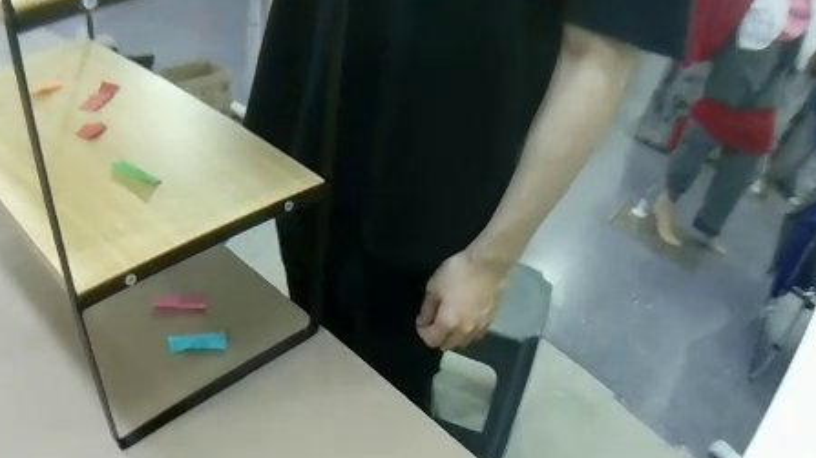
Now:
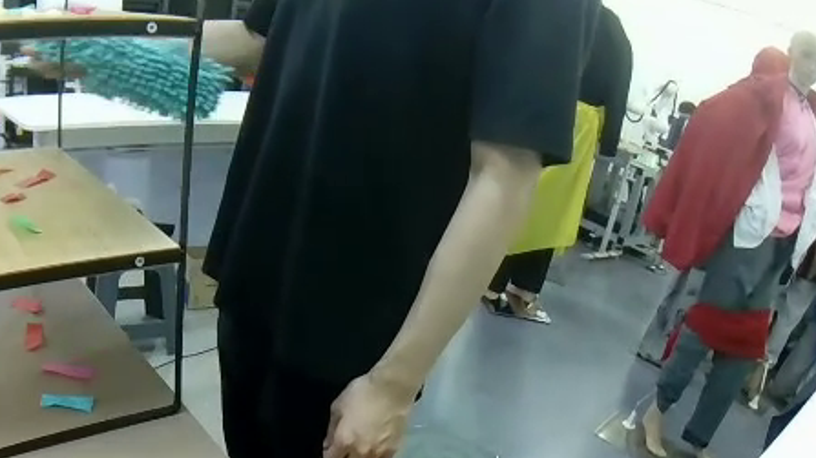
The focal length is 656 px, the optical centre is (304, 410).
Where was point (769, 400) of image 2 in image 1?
[769, 183]
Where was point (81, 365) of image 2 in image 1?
[192, 291]
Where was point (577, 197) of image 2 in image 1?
out of view
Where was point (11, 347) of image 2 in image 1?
hidden
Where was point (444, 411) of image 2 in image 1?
hidden
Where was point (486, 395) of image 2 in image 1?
hidden
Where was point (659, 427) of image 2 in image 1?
[671, 216]
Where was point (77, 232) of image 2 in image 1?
[204, 176]
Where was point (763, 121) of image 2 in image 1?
out of view
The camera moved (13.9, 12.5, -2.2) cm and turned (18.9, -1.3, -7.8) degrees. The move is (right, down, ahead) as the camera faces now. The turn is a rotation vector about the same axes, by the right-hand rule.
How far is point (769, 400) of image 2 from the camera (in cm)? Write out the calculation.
Match in image 1: (769, 183)
Lens distortion: too large to triangulate
Depth ≈ 284.4 cm
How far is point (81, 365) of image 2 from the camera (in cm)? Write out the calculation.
Match in image 1: (192, 291)
Lens distortion: too large to triangulate
Depth ≈ 64.8 cm
